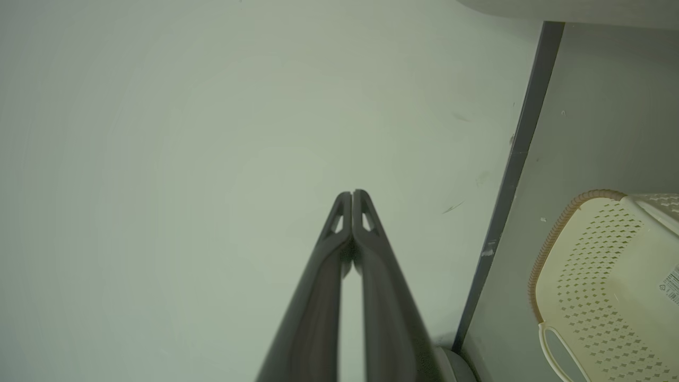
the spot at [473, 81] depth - 51.5 cm
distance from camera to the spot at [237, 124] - 47.5 cm
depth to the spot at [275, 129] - 49.6 cm
